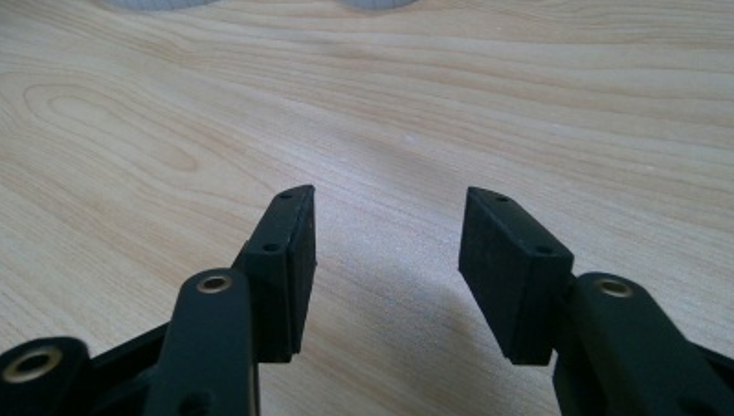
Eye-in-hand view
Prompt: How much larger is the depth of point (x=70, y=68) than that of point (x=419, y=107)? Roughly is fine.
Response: That's about 4 cm.

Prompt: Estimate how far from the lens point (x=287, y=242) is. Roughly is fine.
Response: Approximately 8 cm.

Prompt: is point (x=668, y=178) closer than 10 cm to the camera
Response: No.

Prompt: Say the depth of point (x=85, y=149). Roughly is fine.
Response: 17 cm, roughly.

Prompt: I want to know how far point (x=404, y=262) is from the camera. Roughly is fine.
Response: That's 13 cm.

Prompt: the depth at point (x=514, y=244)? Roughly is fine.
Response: 8 cm from the camera.

